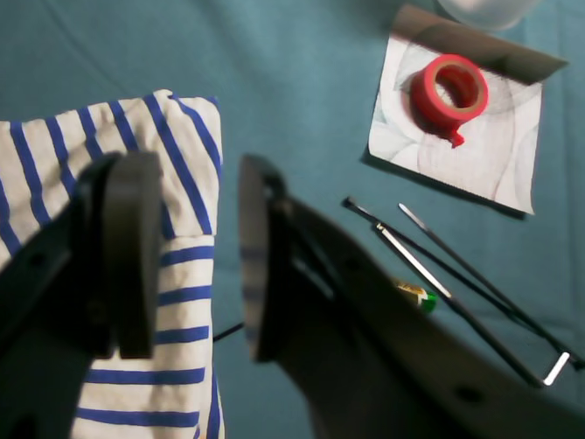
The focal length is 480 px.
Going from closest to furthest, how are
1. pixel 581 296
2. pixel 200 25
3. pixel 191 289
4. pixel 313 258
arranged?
pixel 313 258
pixel 191 289
pixel 200 25
pixel 581 296

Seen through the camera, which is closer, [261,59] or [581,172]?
[261,59]

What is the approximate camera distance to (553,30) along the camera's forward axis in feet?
1.365

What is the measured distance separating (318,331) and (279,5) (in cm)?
29.1

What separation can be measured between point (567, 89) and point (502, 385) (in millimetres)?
402

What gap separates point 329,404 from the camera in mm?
82

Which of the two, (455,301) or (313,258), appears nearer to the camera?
(313,258)

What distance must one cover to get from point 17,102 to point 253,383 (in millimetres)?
201

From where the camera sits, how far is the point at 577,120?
0.400m

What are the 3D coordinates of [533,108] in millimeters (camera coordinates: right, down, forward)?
(169, -80, 387)

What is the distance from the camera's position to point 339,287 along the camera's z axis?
0.253ft

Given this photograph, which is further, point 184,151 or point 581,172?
point 581,172

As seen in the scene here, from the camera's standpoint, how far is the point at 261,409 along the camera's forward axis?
0.848ft

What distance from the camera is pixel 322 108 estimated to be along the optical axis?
1.045 ft

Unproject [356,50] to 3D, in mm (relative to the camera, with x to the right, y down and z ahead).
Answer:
(41, -115, 339)

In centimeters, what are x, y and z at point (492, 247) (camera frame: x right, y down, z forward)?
(12.5, 1.8, 34.3)

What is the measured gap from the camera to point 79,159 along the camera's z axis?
224 millimetres

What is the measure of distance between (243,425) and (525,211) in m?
0.237

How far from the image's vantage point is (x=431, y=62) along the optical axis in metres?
0.340

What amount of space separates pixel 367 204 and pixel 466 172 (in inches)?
3.12

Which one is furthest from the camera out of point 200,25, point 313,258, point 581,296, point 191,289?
point 581,296

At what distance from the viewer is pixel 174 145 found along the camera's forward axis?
0.227 metres

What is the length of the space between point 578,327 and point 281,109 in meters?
0.238
